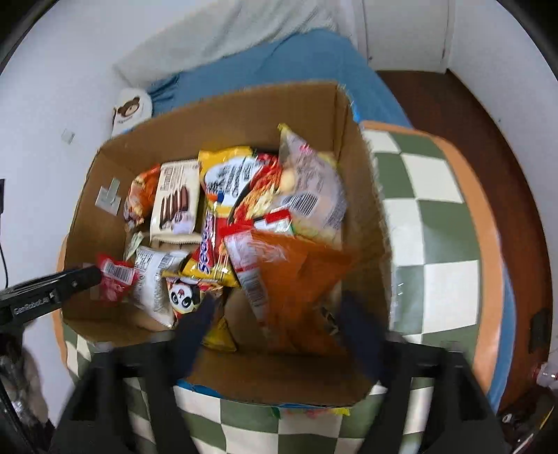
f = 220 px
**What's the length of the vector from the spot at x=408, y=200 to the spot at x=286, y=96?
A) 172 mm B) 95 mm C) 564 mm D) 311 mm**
A) 172 mm

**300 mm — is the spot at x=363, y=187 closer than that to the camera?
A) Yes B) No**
A) Yes

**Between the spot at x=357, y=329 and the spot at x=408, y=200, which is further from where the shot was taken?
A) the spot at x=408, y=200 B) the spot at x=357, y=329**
A) the spot at x=408, y=200

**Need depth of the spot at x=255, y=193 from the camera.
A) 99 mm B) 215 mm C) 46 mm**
B) 215 mm

